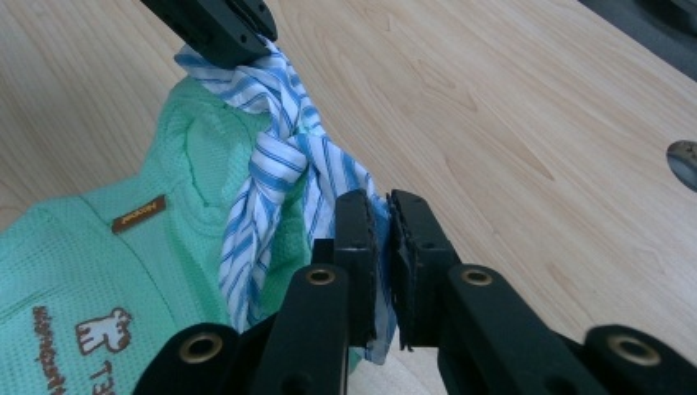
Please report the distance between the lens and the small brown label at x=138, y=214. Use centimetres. ~19.5 cm
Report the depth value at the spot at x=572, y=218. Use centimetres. ~22.4 cm
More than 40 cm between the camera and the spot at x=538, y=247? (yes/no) no
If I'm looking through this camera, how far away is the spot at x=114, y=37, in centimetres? ~25.8 cm
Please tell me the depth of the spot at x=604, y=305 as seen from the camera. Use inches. ~7.9 in
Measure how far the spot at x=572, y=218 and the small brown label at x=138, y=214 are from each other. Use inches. ~10.2 in
